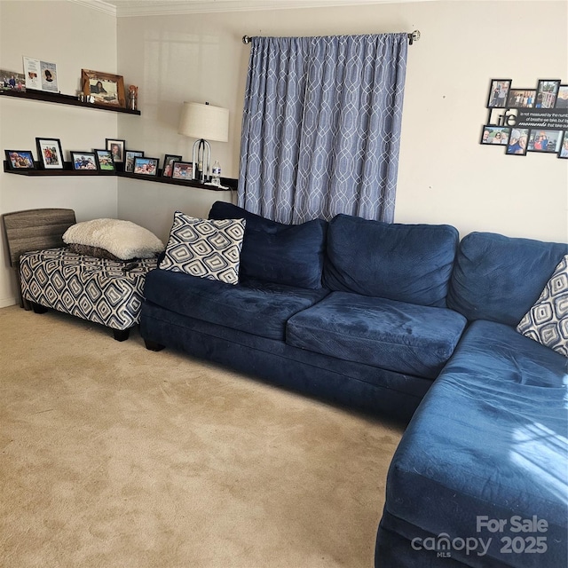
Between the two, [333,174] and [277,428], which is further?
[333,174]

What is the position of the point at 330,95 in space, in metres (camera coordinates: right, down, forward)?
(0.31, -1.24, 3.33)

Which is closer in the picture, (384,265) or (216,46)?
(384,265)

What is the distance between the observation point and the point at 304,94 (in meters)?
3.42

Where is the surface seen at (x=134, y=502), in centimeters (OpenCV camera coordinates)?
(-57, 83, 192)

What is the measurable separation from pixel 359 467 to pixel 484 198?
5.90 ft

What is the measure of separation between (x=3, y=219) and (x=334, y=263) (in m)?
2.40

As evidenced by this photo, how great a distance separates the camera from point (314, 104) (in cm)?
338

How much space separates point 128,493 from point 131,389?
0.86 m

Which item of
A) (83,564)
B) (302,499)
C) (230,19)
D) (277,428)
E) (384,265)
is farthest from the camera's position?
(230,19)

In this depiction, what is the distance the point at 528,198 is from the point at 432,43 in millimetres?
1094

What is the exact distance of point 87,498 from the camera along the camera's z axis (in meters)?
1.93

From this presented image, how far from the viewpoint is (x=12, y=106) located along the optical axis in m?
3.57

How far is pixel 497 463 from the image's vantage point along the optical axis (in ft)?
4.99

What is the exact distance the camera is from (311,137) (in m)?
3.43

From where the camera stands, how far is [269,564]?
66.4 inches

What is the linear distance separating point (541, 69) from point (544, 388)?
6.00ft

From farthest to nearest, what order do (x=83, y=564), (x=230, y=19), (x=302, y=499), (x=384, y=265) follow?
(x=230, y=19)
(x=384, y=265)
(x=302, y=499)
(x=83, y=564)

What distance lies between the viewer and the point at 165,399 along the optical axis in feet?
8.80

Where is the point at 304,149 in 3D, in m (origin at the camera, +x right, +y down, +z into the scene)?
(0.14, -0.92, 3.46)

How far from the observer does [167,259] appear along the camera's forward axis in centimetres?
328

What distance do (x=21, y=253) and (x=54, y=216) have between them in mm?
396
